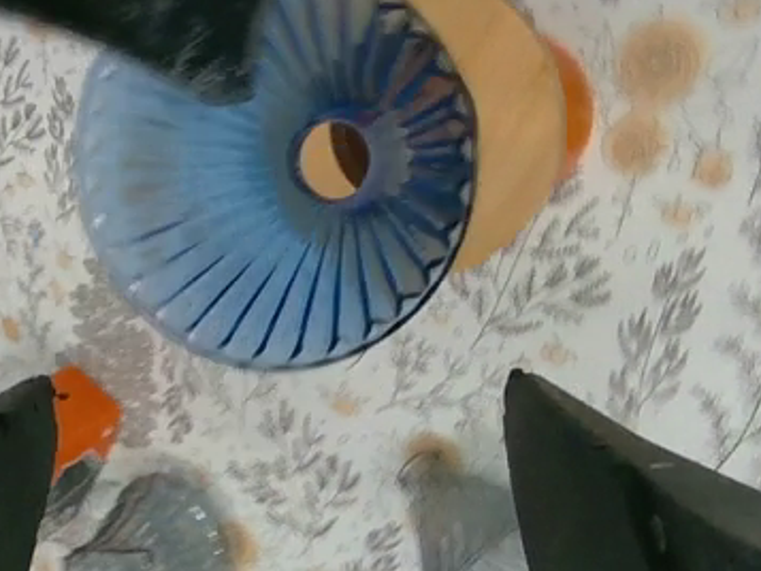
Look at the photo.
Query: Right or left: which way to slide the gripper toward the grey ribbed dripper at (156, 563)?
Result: left
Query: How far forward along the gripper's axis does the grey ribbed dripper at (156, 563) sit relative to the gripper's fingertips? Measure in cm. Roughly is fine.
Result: 13
